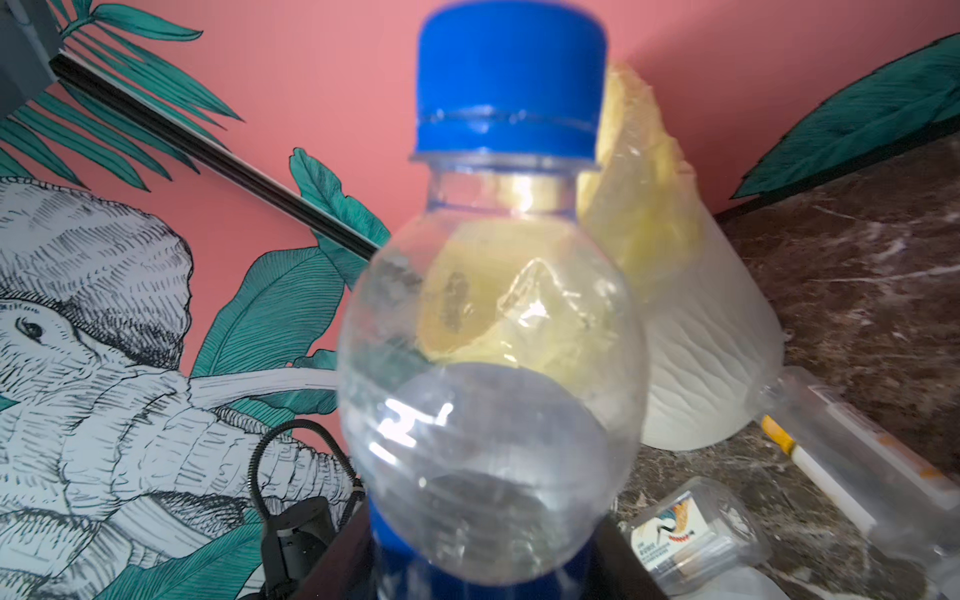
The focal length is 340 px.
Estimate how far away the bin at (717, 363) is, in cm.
28.6
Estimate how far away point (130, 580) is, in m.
0.53
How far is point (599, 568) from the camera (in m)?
0.06
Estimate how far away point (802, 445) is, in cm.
25.7
